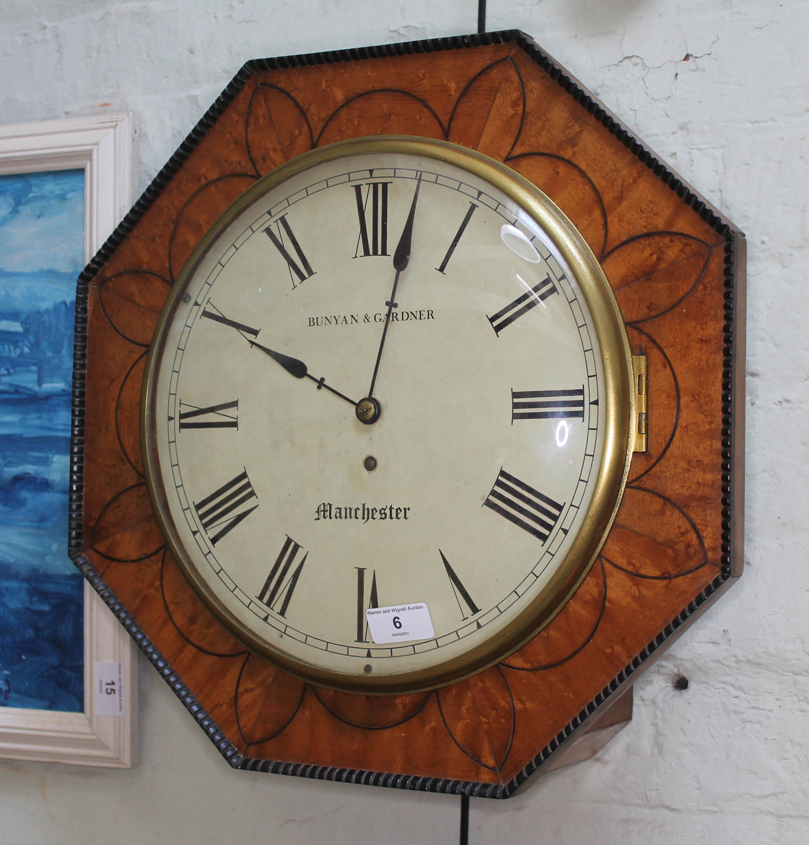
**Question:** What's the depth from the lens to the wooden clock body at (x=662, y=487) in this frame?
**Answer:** 724 millimetres

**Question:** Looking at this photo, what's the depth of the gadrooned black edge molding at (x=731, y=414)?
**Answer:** 714 millimetres

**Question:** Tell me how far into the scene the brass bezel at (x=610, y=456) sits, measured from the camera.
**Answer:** 720 millimetres

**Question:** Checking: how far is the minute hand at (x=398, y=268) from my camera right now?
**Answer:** 777 millimetres

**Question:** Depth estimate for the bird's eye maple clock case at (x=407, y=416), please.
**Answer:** 768 millimetres

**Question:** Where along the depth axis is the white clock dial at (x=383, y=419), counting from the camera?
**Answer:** 774 millimetres

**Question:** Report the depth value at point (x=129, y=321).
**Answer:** 854 millimetres

